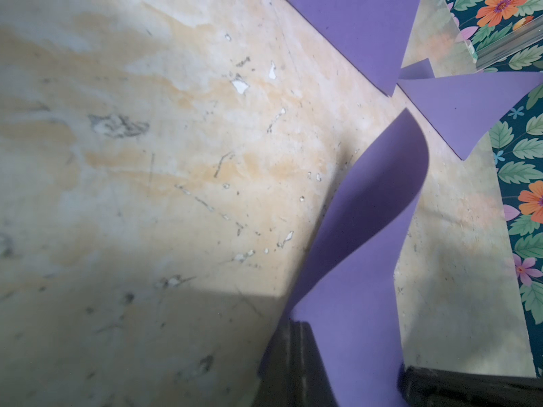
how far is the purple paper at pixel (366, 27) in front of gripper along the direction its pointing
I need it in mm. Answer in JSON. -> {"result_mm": 137}
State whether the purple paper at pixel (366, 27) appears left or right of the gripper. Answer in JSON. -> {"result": "right"}
